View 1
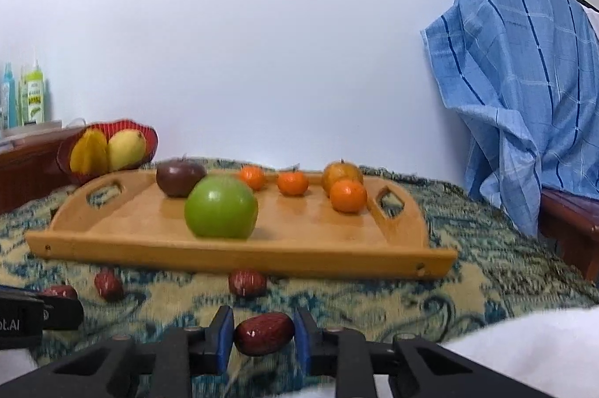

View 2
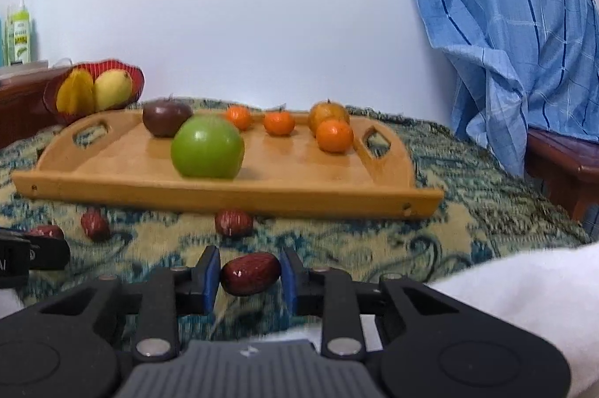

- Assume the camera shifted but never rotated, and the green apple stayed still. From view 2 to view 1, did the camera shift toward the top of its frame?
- yes
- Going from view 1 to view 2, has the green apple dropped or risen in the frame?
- risen
